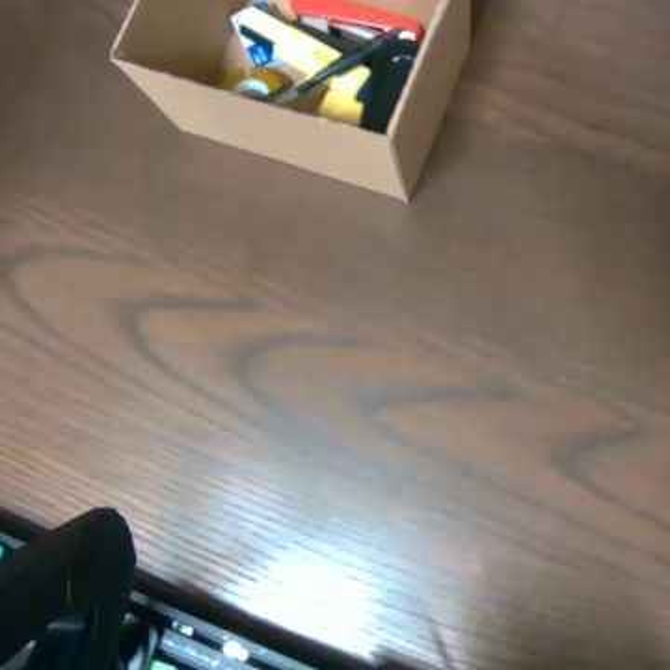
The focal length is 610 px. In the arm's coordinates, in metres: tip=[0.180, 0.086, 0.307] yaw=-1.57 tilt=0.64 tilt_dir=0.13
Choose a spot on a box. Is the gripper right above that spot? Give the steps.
Box: pixel (179, 47)
Spot straight below the gripper: (459, 479)
Gap right in the picture ≈ -0.194 m
Gap up in the picture ≈ 0.300 m
Picture right, in the arm's axes = (cos(yaw), sin(yaw)) = (cos(-1.57), sin(-1.57)) = (0.001, -1.000)
Picture up, in the arm's axes = (-sin(yaw), cos(yaw)) = (1.000, 0.001)
Move = gap right × picture right + gap up × picture up = -0.194 × (0.001, -1.000) + 0.300 × (1.000, 0.001) = (0.300, 0.194) m
Goal = tip + move = (0.180, 0.086) + (0.300, 0.194) = (0.480, 0.280) m
Distance to move = √(0.300² + 0.194²) = 0.357 m
Lined up (within 0.02 m)? 0.357 ≥ 0.02, so no
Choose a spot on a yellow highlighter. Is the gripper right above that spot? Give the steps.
Yellow highlighter: pixel (298, 49)
Spot straight below the gripper: (459, 479)
Gap right in the picture ≈ -0.111 m
Gap up in the picture ≈ 0.303 m
Picture right, in the arm's axes = (cos(yaw), sin(yaw)) = (cos(-1.57), sin(-1.57)) = (0.001, -1.000)
Picture up, in the arm's axes = (-sin(yaw), cos(yaw)) = (1.000, 0.001)
Move = gap right × picture right + gap up × picture up = -0.111 × (0.001, -1.000) + 0.303 × (1.000, 0.001) = (0.303, 0.111) m
Goal = tip + move = (0.180, 0.086) + (0.303, 0.111) = (0.483, 0.197) m
Distance to move = √(0.303² + 0.111²) = 0.323 m
Lined up (within 0.02 m)? 0.323 ≥ 0.02, so no
